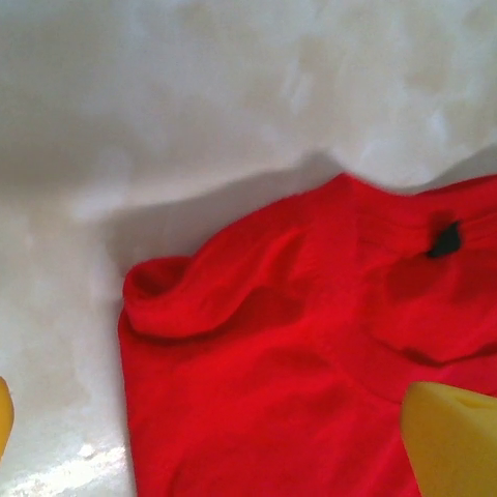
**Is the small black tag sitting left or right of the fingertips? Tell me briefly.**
Should be right.

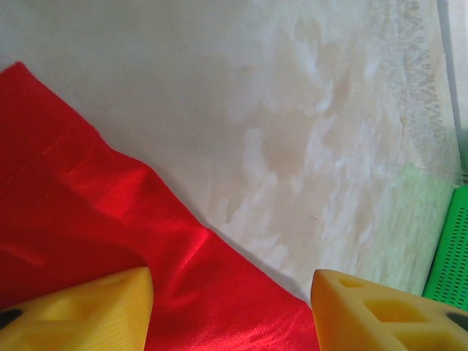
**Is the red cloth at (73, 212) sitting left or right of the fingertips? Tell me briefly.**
Should be left.

